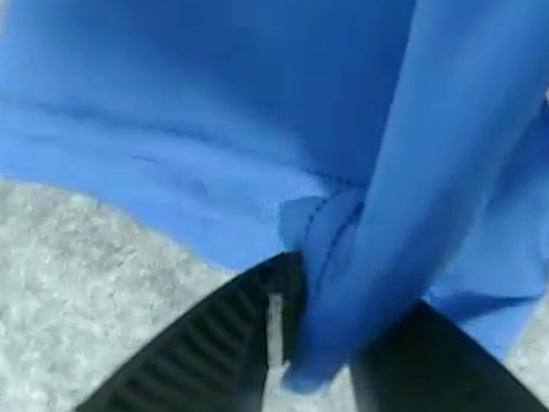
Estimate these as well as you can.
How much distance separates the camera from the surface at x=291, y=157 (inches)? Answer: The camera is 6 in from the surface at x=291, y=157.
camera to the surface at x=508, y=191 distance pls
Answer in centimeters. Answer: It's 14 cm away.
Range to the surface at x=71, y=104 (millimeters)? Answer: Maybe 161 mm.
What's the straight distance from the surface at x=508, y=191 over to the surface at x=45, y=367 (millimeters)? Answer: approx 130 mm
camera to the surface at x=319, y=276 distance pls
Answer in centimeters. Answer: About 13 cm.
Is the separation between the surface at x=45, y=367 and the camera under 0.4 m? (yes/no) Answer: Yes
